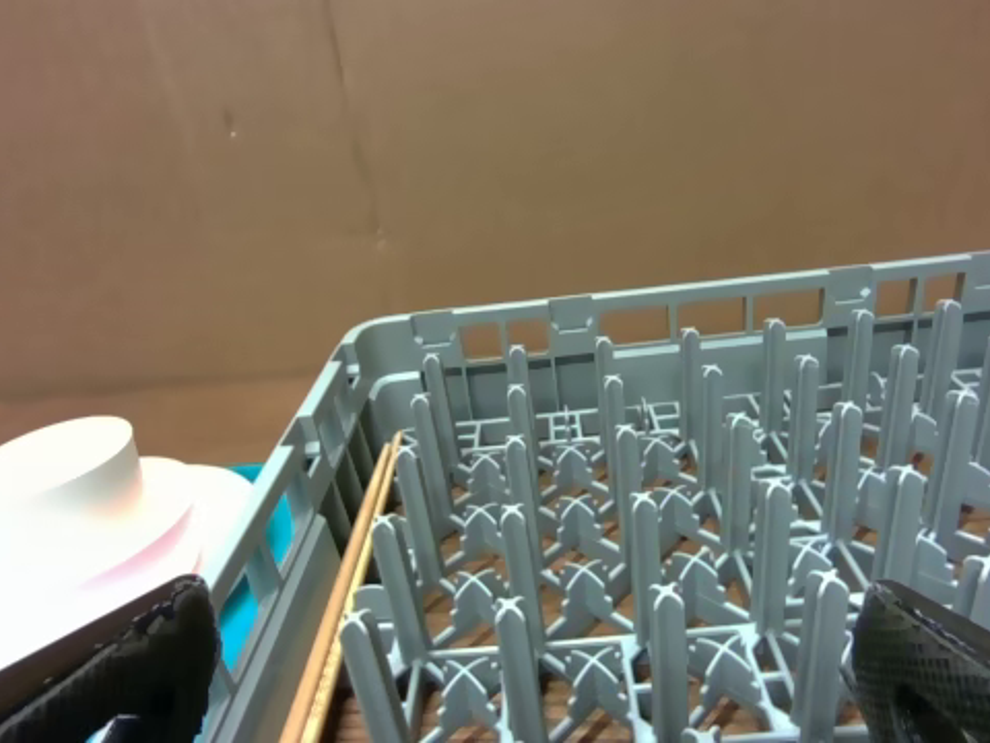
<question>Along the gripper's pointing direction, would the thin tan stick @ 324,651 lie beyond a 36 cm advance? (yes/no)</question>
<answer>no</answer>
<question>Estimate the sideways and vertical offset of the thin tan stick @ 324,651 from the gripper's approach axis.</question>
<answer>It's 9.3 cm left and 16.6 cm down in the gripper's frame.</answer>
